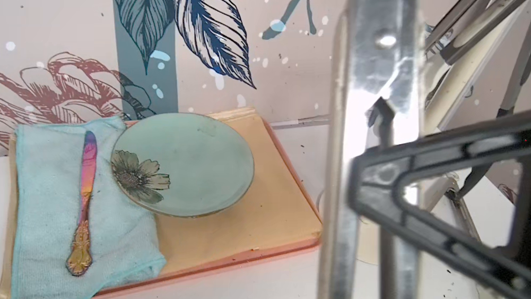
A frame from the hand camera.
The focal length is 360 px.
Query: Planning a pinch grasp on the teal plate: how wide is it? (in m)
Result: 0.194 m
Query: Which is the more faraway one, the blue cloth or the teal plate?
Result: The teal plate
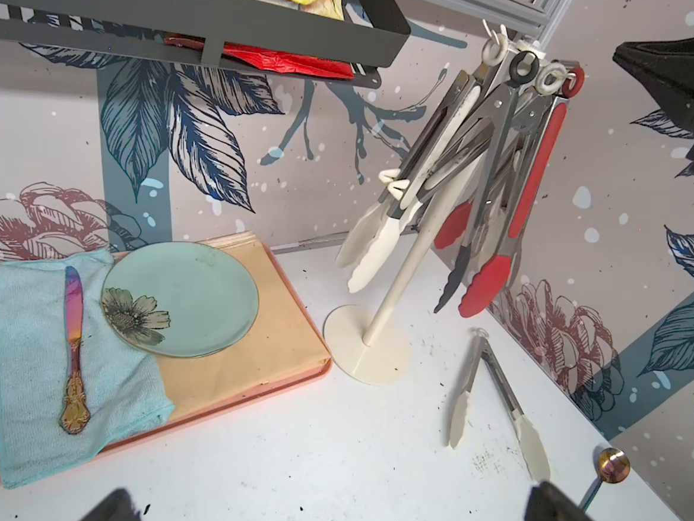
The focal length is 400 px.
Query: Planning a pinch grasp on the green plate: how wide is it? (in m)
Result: 0.197 m
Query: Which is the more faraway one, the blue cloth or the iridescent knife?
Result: The blue cloth
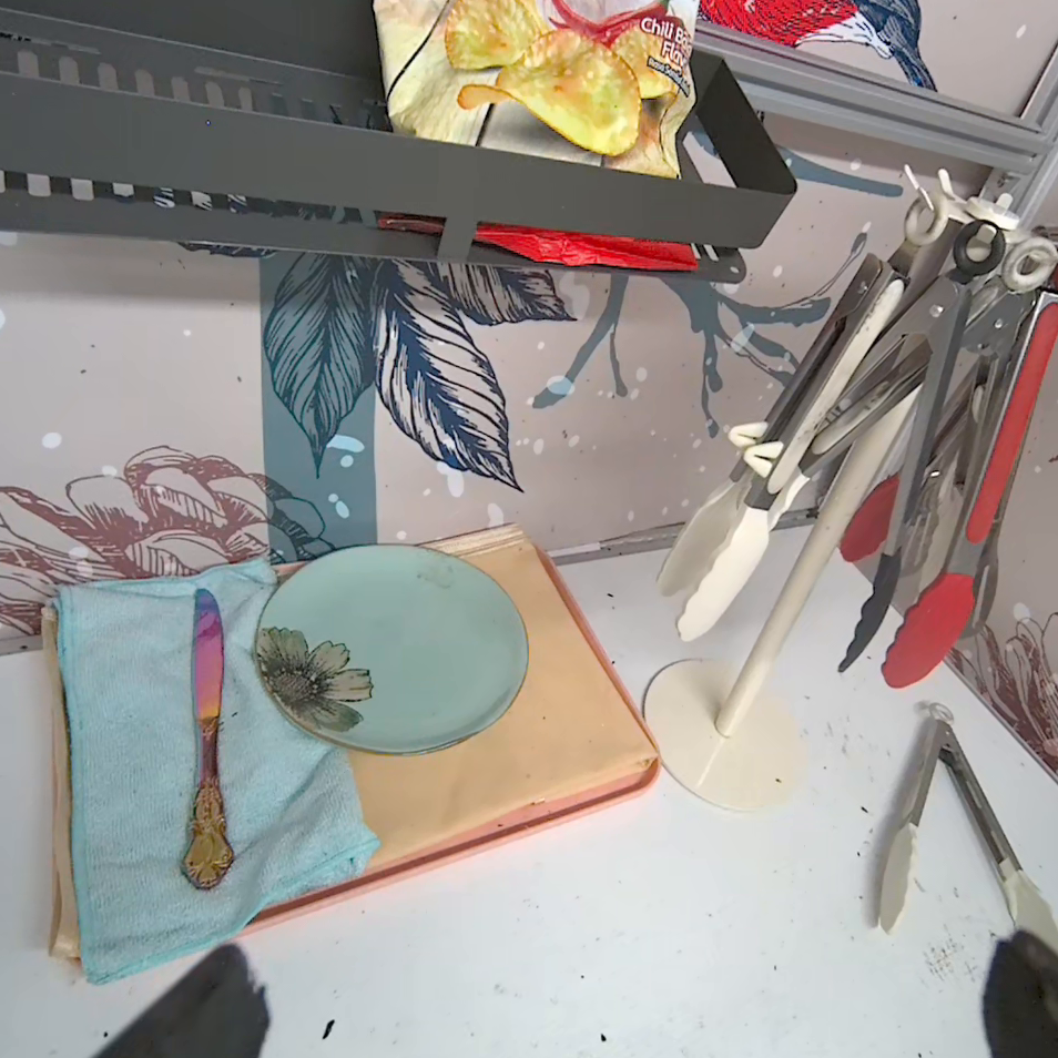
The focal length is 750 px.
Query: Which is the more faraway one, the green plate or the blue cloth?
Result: The green plate
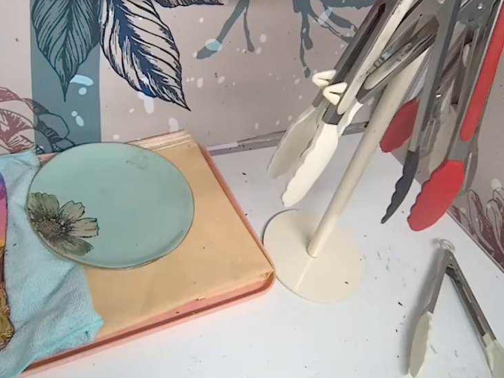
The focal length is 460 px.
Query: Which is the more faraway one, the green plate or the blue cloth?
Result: The green plate
